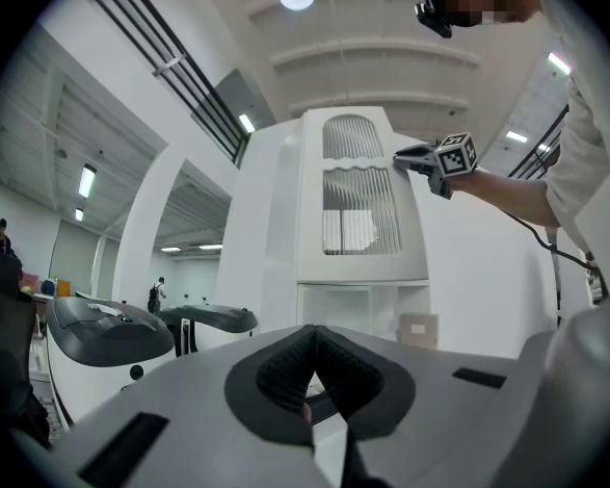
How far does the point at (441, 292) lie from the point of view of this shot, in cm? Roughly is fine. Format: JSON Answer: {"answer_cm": 82}
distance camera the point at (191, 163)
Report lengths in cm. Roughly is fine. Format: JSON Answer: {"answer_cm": 131}
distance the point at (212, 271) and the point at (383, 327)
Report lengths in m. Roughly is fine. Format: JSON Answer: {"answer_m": 5.75}
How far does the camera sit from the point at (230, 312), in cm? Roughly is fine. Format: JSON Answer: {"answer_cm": 99}
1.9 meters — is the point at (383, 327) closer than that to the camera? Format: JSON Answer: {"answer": true}
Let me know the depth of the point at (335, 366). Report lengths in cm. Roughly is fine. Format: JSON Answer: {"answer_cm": 8}
